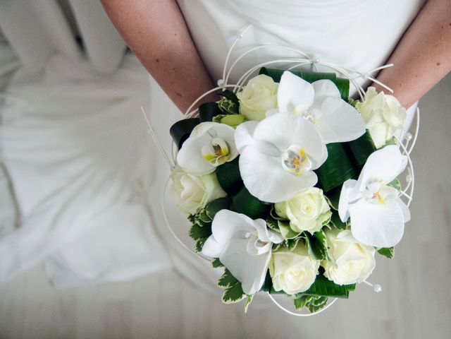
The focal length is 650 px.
Question: Which of the green leaf seen at (311,78) and the bridal bouquet seen at (293,184) is at the front, depth-wise? Return JSON.
Answer: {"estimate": "bridal bouquet"}

Question: Need depth of the white orchid flower seen at (375,200) from the camera. (in mm) Return JSON.
Answer: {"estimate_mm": 622}

Question: Depth reading at the point at (297,163), in mm? Return JSON.
Answer: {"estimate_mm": 595}

Question: Length of the straight line joining the white rose seen at (382,116) and the orchid petal seen at (270,176), in mm? Return JSON.
Answer: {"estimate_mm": 144}

Question: The point at (337,227) and the point at (182,230): which one is nearer to the camera? Return JSON.
Answer: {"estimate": "point at (337,227)"}

